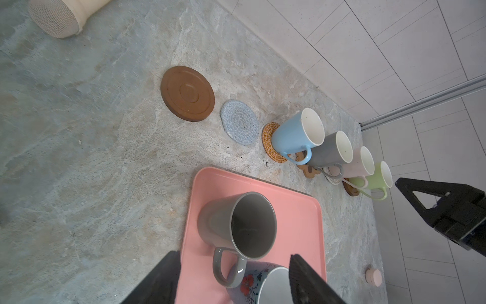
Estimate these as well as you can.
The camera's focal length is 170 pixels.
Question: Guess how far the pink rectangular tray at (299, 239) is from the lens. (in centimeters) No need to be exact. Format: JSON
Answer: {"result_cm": 41}

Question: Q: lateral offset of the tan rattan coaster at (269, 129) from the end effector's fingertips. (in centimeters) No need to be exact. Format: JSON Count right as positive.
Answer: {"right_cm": 9}

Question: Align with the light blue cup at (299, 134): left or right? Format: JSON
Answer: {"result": "right"}

